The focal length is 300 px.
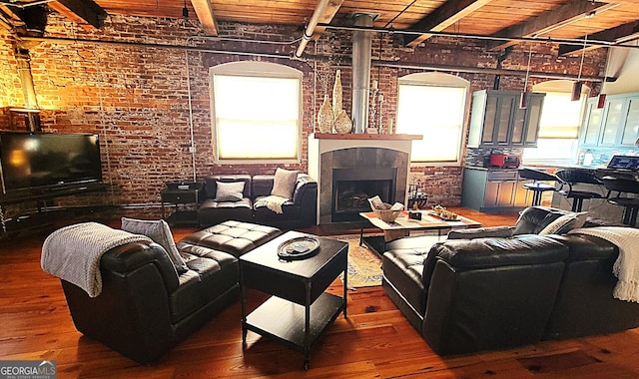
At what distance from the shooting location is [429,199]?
19.8 ft

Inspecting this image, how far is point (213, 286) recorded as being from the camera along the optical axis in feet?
7.17

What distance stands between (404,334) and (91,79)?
545 centimetres

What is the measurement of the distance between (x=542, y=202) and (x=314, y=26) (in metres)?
5.99

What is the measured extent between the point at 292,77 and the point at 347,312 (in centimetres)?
402

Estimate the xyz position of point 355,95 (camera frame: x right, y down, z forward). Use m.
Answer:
(0.58, -1.51, 4.73)

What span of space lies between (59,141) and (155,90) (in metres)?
1.47

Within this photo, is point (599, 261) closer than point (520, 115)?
Yes

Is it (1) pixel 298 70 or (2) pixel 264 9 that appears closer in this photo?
(2) pixel 264 9

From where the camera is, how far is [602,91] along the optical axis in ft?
20.3

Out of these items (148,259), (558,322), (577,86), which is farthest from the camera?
(577,86)

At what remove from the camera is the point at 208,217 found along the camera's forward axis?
4.17m

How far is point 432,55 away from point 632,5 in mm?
2561

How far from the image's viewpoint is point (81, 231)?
178 centimetres

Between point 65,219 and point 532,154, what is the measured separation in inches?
349

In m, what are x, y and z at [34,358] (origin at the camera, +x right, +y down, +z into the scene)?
(-1.80, 1.07, 1.86)

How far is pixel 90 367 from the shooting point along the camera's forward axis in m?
1.79

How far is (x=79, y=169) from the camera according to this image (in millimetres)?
4309

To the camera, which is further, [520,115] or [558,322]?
[520,115]

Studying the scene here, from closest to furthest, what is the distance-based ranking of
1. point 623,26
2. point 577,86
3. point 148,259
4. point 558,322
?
1. point 148,259
2. point 558,322
3. point 577,86
4. point 623,26

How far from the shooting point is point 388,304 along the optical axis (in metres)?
2.51

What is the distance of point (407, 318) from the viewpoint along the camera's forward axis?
2254 millimetres

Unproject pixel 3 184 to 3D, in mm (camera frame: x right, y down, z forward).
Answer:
(-3794, -66, 3545)
